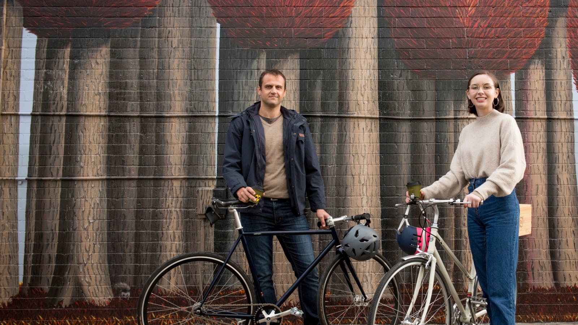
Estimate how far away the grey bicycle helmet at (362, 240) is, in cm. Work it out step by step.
Edges: (341, 242), (379, 242)
Physical size ≈ 28.0 cm
Apparent size = 379 − 341 = 38 px
Focal length ≈ 440 px
Depth = focal length × physical size ÷ apparent size = 440 × 28.0 ÷ 38 = 324.2 cm
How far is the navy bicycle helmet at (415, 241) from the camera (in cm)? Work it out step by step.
Edges: (396, 239), (429, 239)
Physical size ≈ 23.3 cm
Apparent size = 429 − 396 = 33 px
Depth = focal length × physical size ÷ apparent size = 440 × 23.3 ÷ 33 = 310.7 cm
